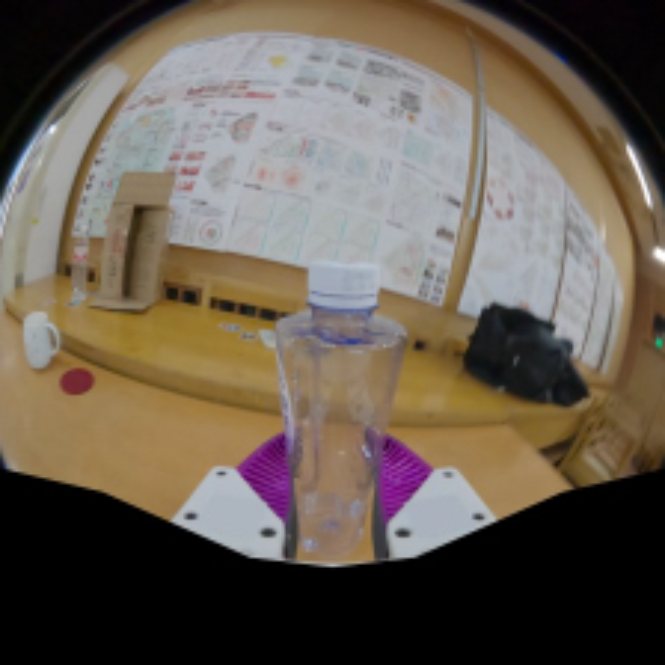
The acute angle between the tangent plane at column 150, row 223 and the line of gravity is 1 deg.
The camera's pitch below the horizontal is 15 deg.
